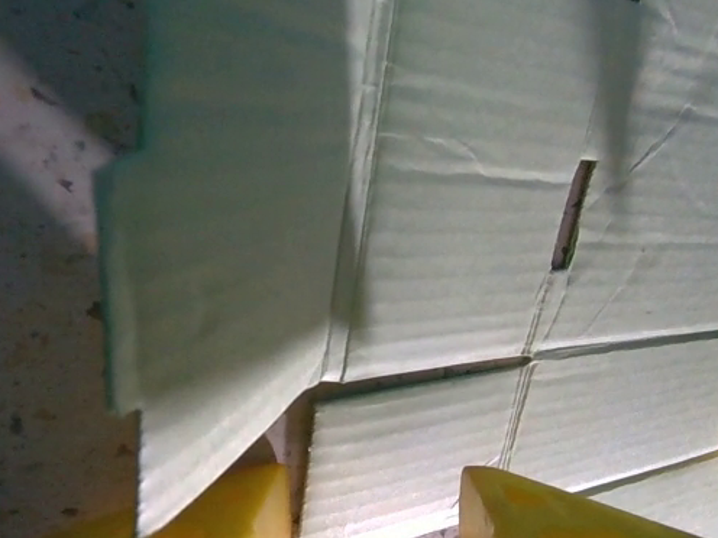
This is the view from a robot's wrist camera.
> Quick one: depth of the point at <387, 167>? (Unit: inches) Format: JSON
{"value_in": 3.2}
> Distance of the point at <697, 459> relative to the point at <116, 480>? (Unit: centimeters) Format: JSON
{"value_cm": 15.5}
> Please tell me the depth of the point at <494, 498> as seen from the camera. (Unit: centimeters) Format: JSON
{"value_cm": 7.4}
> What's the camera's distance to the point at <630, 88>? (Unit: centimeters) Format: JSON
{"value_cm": 9.9}
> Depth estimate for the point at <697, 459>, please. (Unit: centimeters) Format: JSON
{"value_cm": 15.7}
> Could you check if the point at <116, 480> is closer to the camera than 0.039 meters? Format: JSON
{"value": false}
